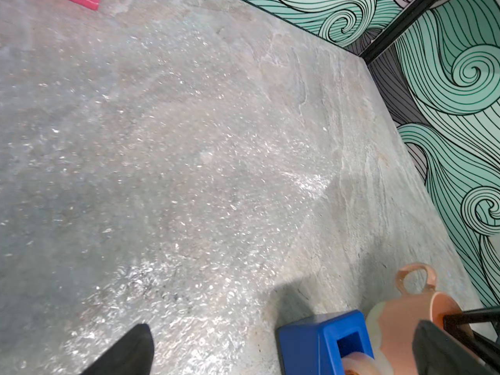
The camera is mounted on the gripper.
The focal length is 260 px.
the blue tape dispenser at pixel (322, 356) horizontal side vs hand	right
lateral move to align with the bubble wrap at pixel (157, 186) (cm)	11.8 left
axial distance tip to the bubble wrap at pixel (157, 186) (cm)	15.5
